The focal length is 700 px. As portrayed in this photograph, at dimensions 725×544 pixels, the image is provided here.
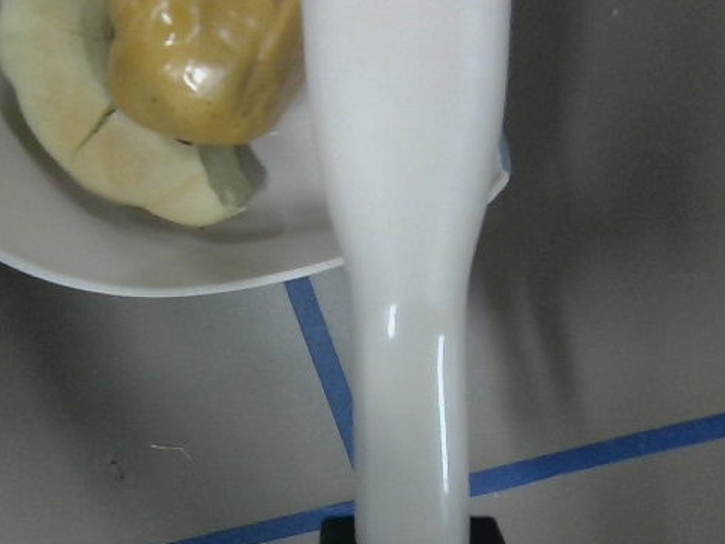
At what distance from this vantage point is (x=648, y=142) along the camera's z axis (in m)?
0.225

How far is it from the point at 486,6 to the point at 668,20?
116 millimetres

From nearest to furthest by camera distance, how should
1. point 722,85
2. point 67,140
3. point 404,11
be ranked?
1. point 404,11
2. point 67,140
3. point 722,85

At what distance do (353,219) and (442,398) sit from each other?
0.040m

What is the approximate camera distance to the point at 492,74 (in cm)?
13.3

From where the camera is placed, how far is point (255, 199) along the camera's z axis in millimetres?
226

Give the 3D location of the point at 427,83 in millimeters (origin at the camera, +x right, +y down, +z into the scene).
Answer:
(12, -35, 131)

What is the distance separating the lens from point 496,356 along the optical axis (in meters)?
0.251

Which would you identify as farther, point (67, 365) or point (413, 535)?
point (67, 365)

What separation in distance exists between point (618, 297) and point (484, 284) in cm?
4.6

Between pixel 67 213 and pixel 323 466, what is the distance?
13.5cm

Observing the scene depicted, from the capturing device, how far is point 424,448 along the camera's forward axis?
13.6cm

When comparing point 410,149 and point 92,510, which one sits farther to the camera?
point 92,510

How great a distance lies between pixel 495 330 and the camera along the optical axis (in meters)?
0.248

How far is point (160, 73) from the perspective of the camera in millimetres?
178

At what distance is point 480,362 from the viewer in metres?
0.252

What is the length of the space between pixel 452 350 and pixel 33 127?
138 mm

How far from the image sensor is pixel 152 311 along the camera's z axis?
10.40 inches

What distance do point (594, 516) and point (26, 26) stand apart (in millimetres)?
249

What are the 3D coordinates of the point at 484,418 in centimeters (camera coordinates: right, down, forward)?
(4.5, 5.4, 25.7)

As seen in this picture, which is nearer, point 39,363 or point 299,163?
point 299,163

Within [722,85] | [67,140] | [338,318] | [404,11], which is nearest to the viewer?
[404,11]

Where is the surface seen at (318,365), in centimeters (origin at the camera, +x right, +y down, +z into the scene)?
(-1.7, 3.5, 26.2)
